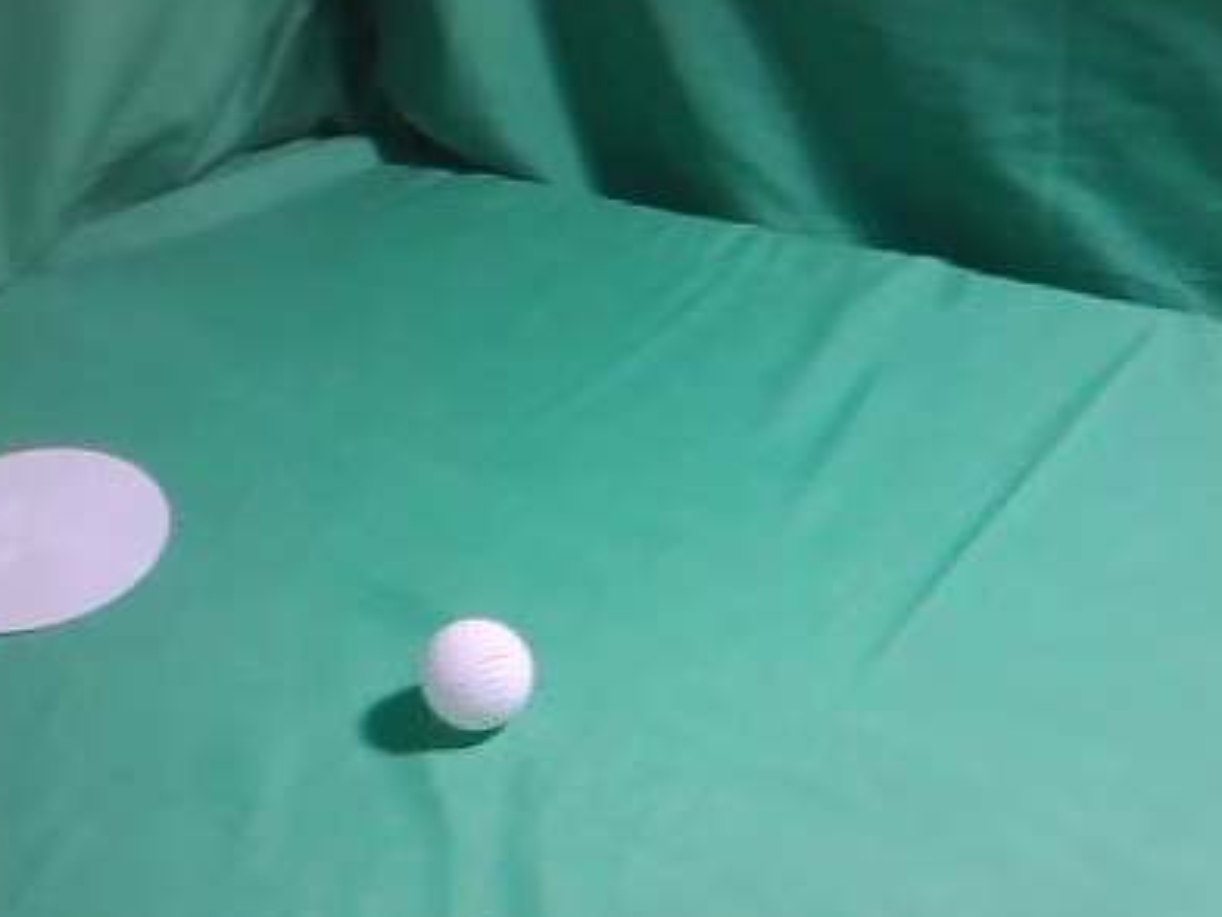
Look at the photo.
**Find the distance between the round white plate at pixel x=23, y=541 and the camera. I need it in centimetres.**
67.3 centimetres.

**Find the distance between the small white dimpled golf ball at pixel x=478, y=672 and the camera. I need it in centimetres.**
53.1 centimetres.

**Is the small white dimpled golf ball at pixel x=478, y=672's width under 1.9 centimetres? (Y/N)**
N.

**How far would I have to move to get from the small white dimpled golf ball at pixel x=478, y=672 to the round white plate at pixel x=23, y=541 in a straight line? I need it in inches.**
10.3 inches.

